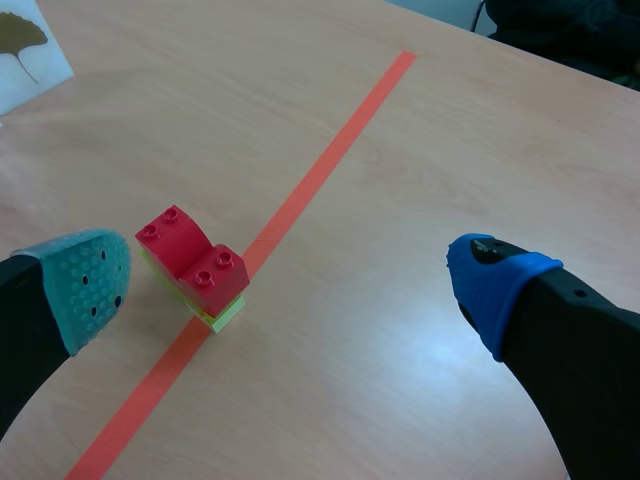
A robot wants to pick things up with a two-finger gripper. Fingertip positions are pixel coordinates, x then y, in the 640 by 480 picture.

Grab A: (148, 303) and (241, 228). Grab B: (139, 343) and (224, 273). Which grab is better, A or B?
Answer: A

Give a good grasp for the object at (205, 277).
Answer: [[164, 296], [226, 235]]

